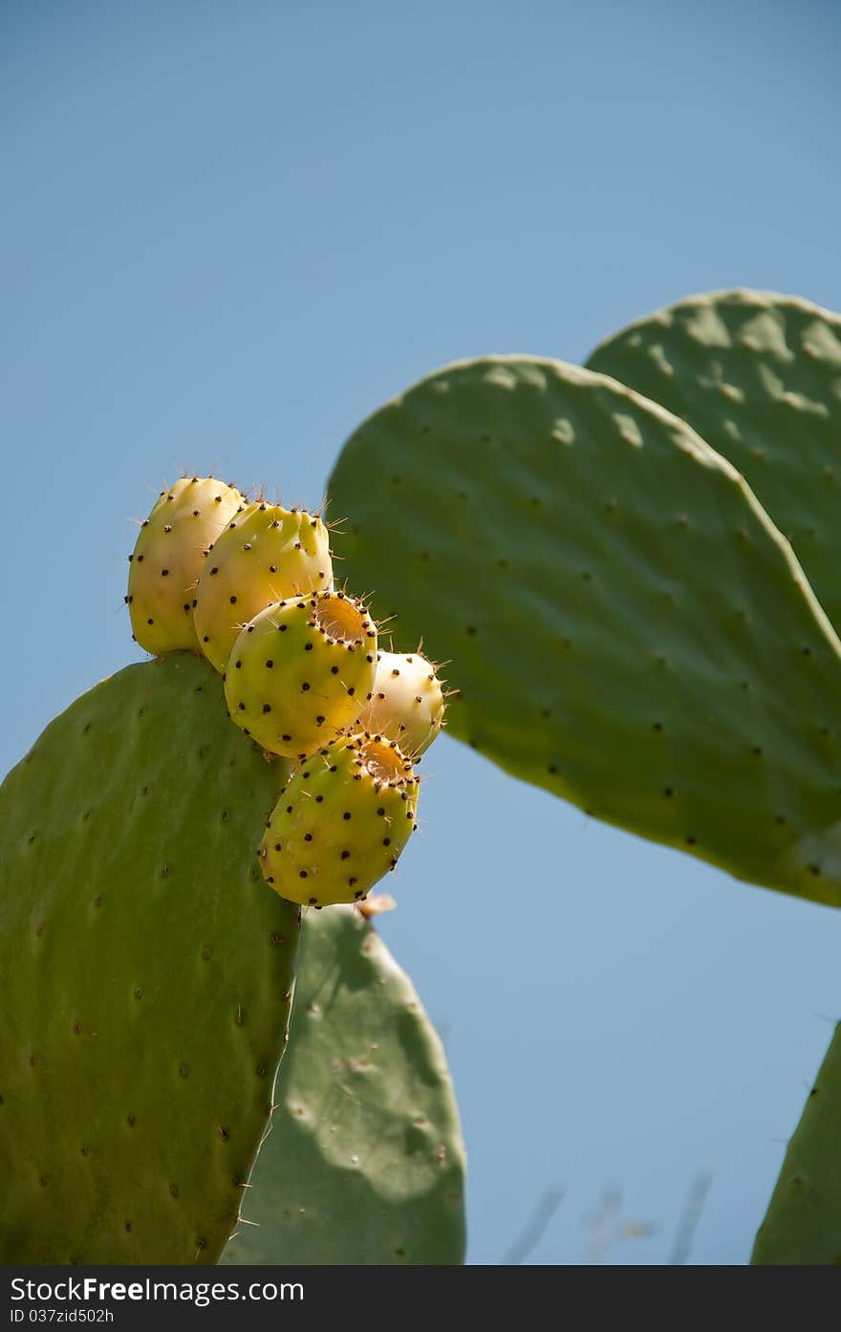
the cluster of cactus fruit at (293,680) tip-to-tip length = 163 mm
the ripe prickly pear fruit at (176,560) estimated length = 73 mm
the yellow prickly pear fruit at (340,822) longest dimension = 68 mm
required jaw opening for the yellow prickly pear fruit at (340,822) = 48 mm
